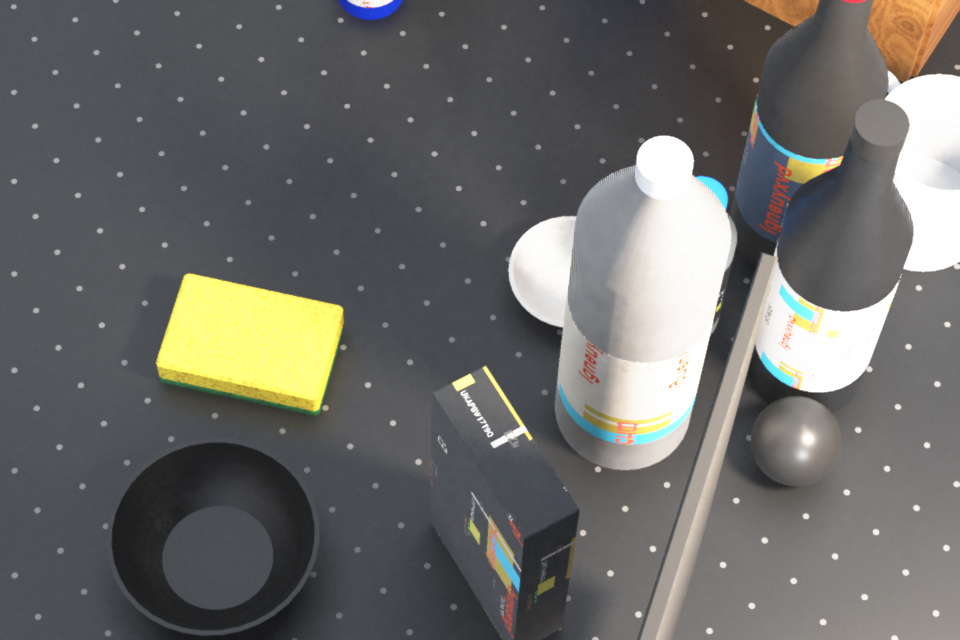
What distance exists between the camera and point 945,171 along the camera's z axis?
165.5 centimetres

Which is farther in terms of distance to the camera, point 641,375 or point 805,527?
point 805,527

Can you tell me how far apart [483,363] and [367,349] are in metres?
0.076

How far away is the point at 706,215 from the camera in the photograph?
4.386 ft

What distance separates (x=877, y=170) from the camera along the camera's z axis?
4.394 feet

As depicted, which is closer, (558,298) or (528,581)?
(528,581)

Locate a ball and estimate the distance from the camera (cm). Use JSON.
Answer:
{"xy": [796, 441], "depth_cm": 150.6}

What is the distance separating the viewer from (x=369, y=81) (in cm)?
168.3

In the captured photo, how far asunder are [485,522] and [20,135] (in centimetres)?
47.9

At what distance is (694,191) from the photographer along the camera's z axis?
1324 mm

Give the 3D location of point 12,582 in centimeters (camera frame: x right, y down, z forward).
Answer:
(-29.0, 16.3, 151.0)

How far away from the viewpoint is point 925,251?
160.0 centimetres

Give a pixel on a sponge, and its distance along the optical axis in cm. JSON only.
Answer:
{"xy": [251, 344], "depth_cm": 155.9}

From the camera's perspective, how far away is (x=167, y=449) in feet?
4.946

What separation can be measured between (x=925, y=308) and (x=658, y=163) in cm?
38.1

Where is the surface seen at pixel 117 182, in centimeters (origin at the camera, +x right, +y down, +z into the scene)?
(-24.5, -9.3, 164.2)

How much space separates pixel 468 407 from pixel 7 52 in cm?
51.5

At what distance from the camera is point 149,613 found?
1.458 m
